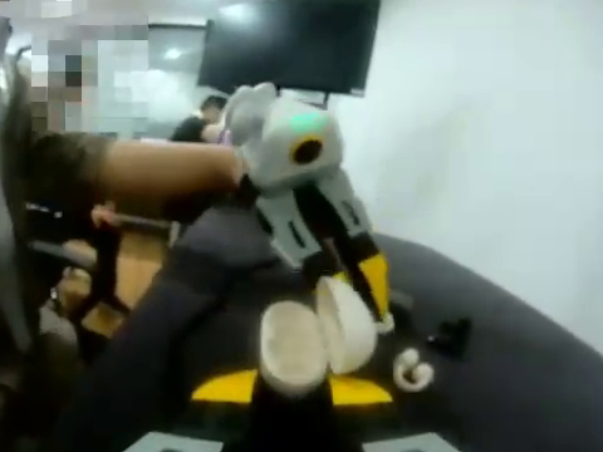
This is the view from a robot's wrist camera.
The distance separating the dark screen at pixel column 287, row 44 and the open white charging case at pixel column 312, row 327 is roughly 34 inches.
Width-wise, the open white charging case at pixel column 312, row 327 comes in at 2 inches.
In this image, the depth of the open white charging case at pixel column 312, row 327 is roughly 5 inches.
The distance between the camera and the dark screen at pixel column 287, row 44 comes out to 25 inches.
